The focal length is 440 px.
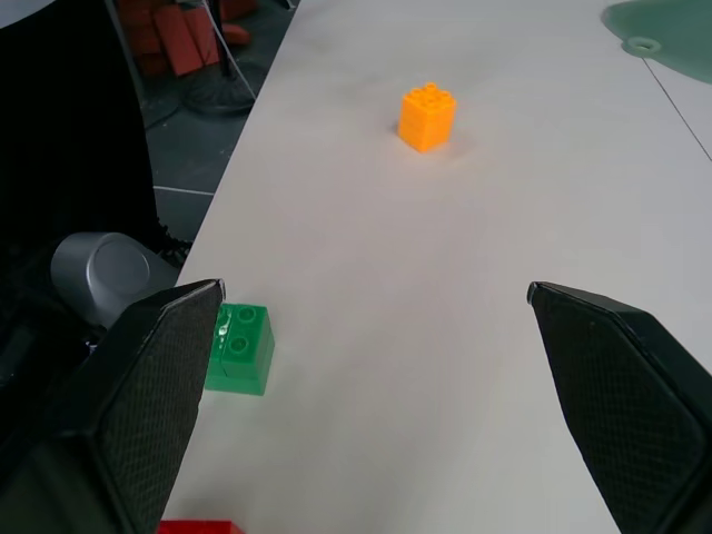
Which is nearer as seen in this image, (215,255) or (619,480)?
(619,480)

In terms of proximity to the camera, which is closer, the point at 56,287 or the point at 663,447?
the point at 663,447

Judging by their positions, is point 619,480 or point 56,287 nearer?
point 619,480

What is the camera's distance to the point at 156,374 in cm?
6.8

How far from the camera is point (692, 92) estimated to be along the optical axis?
43.2 centimetres

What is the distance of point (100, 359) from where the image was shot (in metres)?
0.062

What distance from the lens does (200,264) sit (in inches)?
11.93

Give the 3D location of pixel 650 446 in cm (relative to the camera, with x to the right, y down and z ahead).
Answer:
(4.3, 2.6, 6.3)

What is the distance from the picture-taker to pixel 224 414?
9.11 inches

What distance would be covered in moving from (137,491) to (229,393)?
18.3 cm

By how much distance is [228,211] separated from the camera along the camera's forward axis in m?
0.336

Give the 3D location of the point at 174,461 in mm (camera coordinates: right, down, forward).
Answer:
(-30, 33, 73)

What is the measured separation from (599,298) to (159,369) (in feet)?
0.270

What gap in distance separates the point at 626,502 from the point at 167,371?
7.6cm

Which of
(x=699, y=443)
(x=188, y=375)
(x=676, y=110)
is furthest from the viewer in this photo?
(x=676, y=110)

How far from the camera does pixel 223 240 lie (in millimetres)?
315

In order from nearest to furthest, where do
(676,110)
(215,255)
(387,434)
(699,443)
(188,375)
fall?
(699,443), (188,375), (387,434), (215,255), (676,110)

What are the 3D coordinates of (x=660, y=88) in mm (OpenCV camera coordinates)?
(315, -181, 440)

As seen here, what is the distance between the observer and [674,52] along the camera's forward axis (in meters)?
0.475

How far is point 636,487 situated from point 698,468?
0.012 metres

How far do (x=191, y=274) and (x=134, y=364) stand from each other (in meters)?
0.248

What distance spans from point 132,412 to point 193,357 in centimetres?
2.3

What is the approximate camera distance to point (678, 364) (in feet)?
0.208
